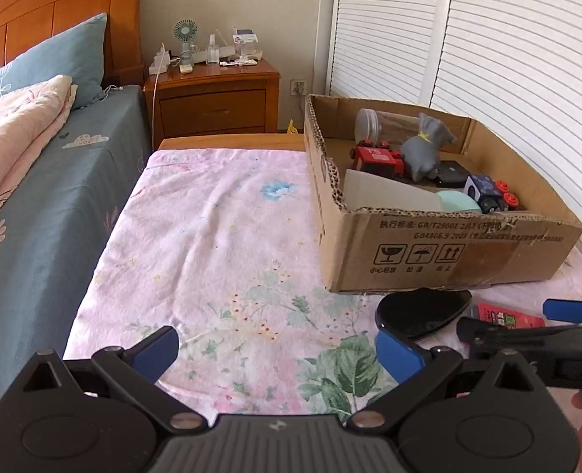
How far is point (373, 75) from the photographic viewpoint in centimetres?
100.1

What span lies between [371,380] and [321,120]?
12.23 inches

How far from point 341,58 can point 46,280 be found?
1354mm

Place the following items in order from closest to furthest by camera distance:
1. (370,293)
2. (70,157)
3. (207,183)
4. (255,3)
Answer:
1. (370,293)
2. (207,183)
3. (70,157)
4. (255,3)

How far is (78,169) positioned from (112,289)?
462 mm

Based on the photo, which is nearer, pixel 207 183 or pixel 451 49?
pixel 207 183

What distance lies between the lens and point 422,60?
712mm

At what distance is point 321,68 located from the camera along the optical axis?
1358 millimetres

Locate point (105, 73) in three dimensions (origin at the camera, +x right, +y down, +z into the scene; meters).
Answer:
(-0.695, -0.641, 0.908)

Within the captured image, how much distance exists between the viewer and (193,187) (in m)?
0.316

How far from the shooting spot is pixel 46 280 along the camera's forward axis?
31.6 centimetres

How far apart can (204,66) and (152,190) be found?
3.174 feet

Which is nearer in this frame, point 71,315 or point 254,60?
point 71,315

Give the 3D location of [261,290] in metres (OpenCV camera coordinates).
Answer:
(-0.021, 0.039, 0.222)

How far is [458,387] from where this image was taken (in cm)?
8.0

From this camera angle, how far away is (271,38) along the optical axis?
1.222 m

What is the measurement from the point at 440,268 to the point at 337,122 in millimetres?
244

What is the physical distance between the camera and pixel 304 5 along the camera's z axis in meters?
1.144

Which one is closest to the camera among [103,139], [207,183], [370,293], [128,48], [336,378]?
[336,378]

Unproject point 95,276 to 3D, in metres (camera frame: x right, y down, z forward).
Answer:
(-0.161, 0.031, 0.218)

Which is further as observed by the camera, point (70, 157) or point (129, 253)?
point (70, 157)

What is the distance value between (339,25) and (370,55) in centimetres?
32.7

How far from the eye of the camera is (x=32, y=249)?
345mm
